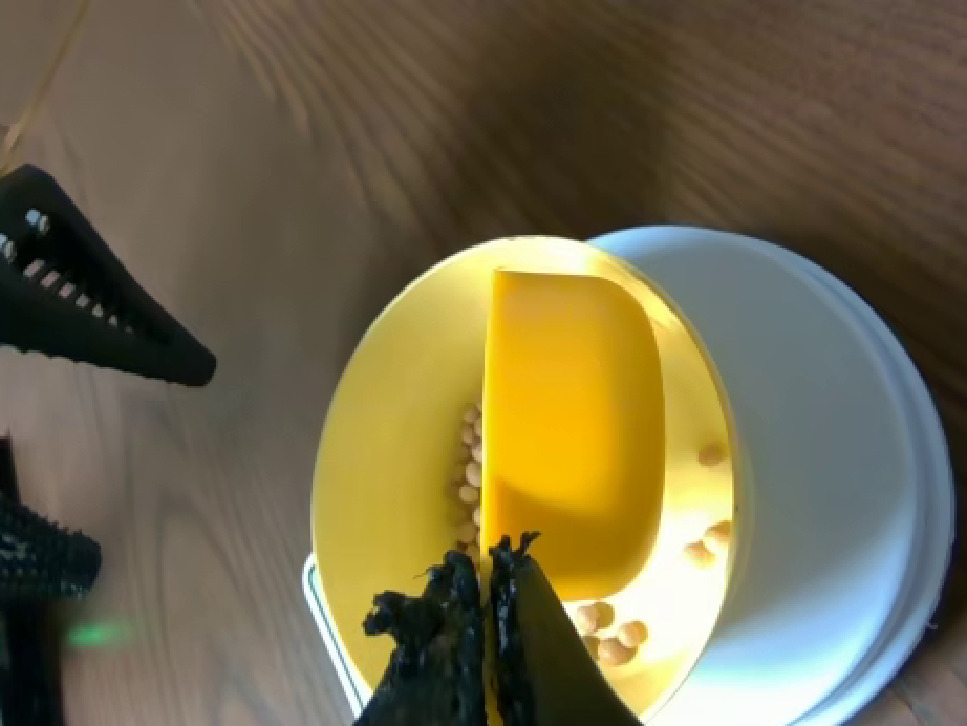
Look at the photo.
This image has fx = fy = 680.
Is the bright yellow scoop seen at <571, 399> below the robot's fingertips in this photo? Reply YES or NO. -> NO
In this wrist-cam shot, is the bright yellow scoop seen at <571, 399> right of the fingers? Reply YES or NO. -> YES
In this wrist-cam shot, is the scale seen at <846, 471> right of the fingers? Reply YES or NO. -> YES
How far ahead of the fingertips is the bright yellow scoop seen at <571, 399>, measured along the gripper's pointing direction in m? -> 0.03 m
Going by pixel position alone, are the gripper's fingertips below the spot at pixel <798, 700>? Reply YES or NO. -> NO
